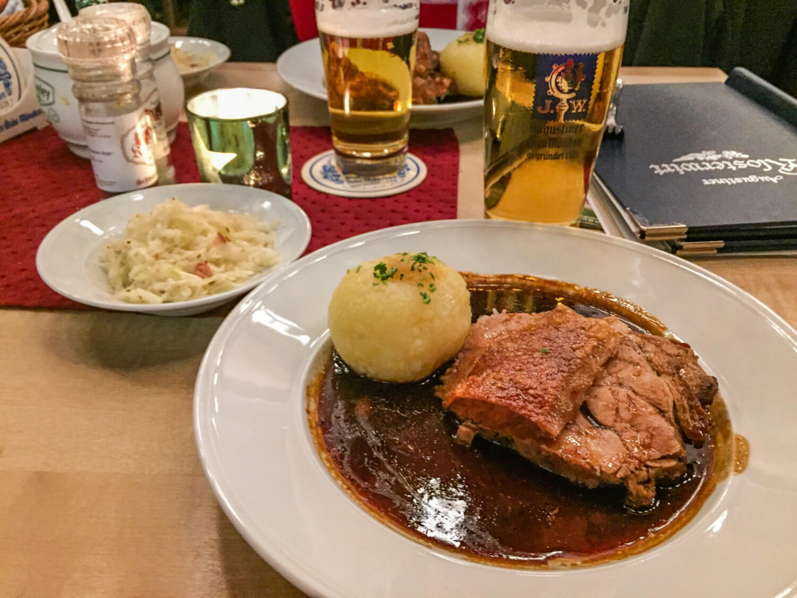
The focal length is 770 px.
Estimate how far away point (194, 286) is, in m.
0.44
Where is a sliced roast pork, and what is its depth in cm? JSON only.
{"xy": [580, 398], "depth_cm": 37.3}
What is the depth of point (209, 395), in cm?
35.2
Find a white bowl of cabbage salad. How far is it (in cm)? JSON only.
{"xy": [172, 247], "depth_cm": 46.1}
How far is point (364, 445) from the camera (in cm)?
36.7
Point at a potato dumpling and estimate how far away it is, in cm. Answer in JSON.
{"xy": [400, 317], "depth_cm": 38.7}
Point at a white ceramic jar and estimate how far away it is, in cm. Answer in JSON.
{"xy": [67, 102], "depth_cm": 57.3}
